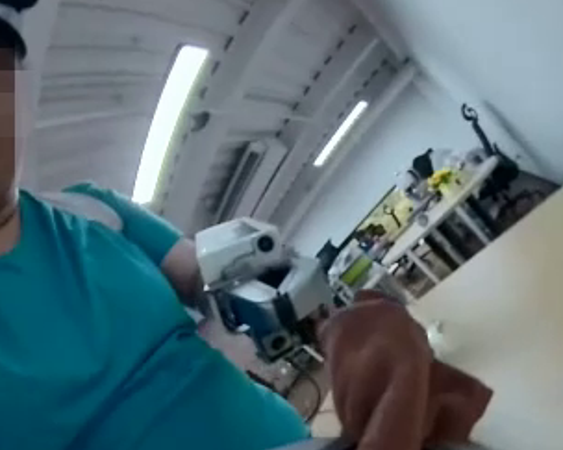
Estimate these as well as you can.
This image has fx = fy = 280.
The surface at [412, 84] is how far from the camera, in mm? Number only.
4171
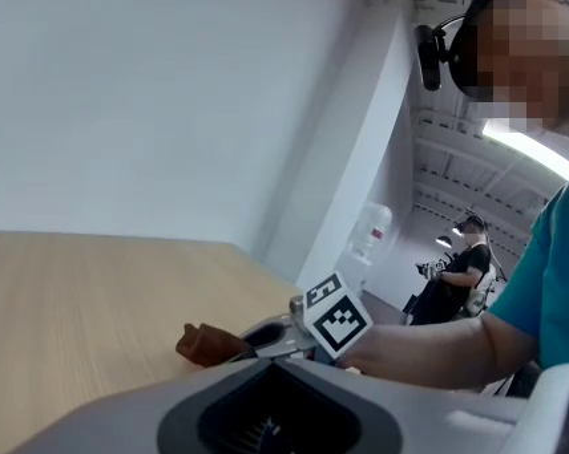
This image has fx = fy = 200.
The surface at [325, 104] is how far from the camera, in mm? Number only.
1068
